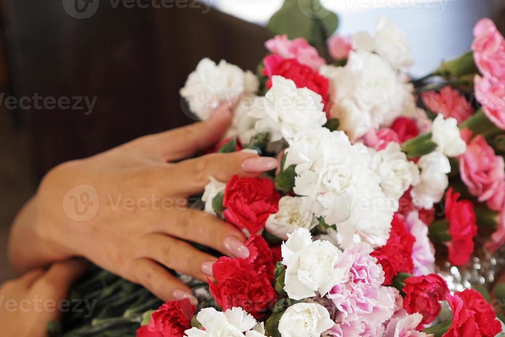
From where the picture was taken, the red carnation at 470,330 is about 18.8 inches away.
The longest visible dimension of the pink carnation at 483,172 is 2.2 inches.
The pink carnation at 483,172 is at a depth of 23.8 inches.
